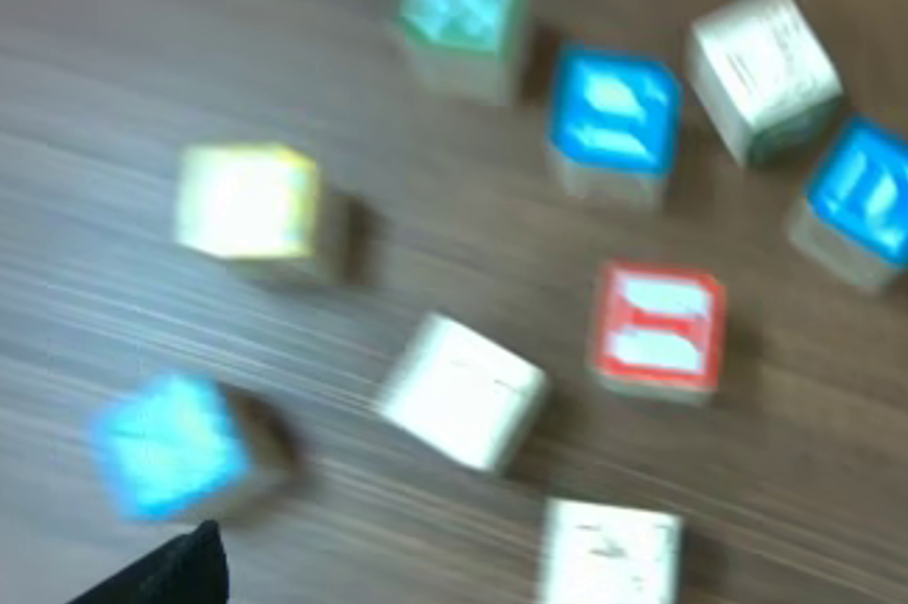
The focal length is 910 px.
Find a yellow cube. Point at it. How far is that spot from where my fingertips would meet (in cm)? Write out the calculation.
Where the fingertips would meet: at (573, 581), depth ≈ 9.5 cm
Yellow cube: at (258, 211), depth ≈ 25.3 cm
Forward = object depth − fingertip depth = 25.3 − 9.5 = 15.8 cm
Right of the fingertips ≈ -8.8 cm
Down from the fingertips ≈ -4.5 cm
Distance = √(forward² + right² + down²) = √(15.8² + (-8.8)² + (-4.5)²) = 18.6 cm
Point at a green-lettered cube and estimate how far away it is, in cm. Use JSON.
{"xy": [462, 9], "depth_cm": 26.7}
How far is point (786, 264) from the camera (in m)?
0.273
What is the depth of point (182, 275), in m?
0.281
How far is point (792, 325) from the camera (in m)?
0.268
